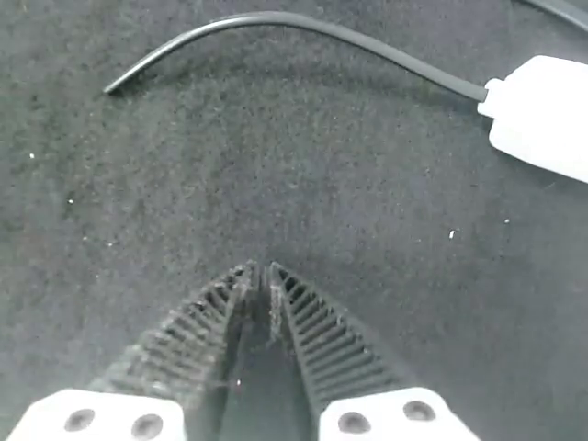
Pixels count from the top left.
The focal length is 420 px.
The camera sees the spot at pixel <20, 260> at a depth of 138 millimetres.
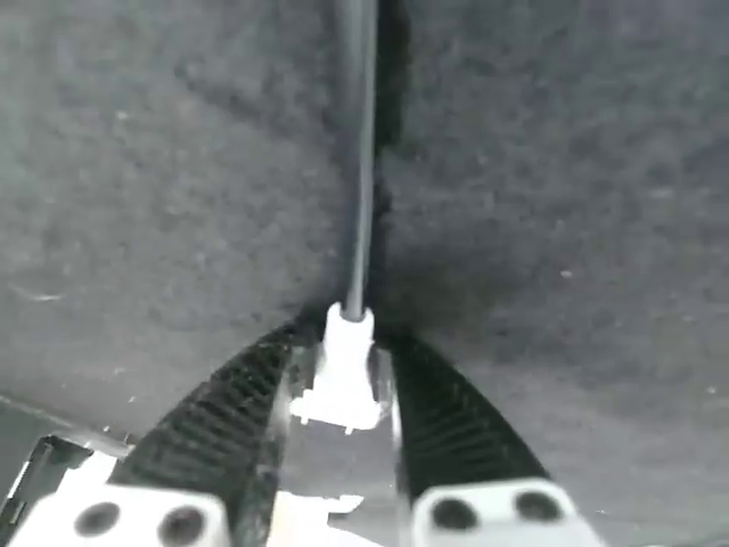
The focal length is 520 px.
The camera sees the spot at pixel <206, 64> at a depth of 71 millimetres.
